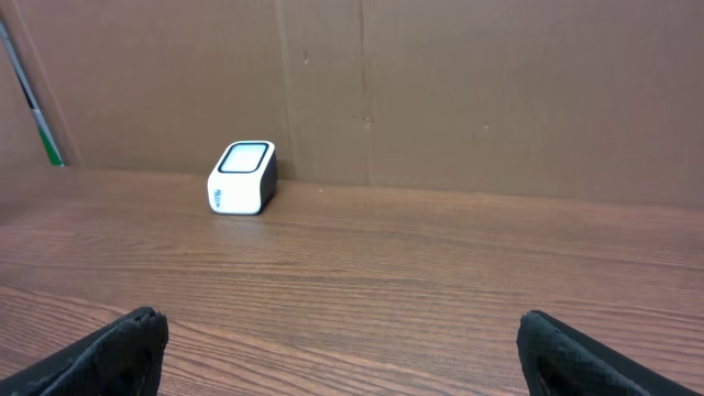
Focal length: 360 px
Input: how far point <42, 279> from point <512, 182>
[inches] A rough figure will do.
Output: About 27 in
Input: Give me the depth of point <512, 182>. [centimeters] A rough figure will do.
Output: About 59 cm
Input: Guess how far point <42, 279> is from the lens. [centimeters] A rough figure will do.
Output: About 44 cm
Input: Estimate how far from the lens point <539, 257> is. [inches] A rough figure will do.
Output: About 17 in
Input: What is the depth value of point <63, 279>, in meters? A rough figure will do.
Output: About 0.44 m
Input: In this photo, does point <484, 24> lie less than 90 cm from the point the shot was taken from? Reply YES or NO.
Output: YES
